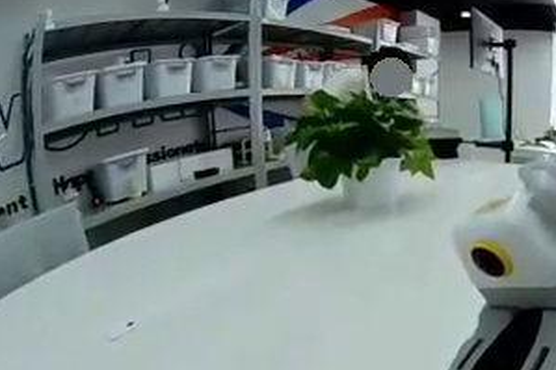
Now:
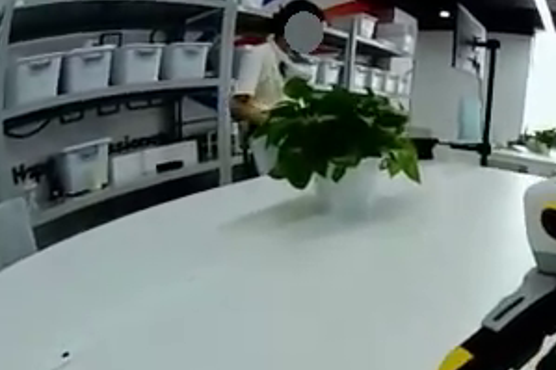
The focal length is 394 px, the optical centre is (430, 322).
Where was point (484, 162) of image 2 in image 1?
[508, 159]
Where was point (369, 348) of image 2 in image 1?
[380, 310]
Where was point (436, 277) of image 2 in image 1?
[444, 257]
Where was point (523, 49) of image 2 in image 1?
[545, 45]
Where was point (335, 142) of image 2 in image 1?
[358, 145]
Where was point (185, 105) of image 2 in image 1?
[217, 114]
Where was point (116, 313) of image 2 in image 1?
[171, 293]
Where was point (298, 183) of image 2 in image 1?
[327, 183]
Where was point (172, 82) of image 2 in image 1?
[203, 94]
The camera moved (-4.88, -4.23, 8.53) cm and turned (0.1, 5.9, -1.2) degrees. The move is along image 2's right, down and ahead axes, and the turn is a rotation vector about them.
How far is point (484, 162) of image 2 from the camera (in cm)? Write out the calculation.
In image 1: (508, 159)
Lens distortion: too large to triangulate
Estimated depth ≈ 208.0 cm
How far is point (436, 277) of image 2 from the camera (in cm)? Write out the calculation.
In image 1: (444, 257)
Lens distortion: small
Without the rotation = (444, 257) rotated by (-0.1, -5.9, 1.2) degrees = (405, 257)
Parallax in x = 405 − 436 = -31 px
Pixels from centre = 405 − 430 = -25 px
Depth = (focal length × move right − pixels from centre × move ahead) / parallax = (394 × (-4.88) − (-25) × 8.53) / (-31) = (-1922.72 − (-213.25)) / (-31) = -1709.47 / (-31) = 55.1 cm
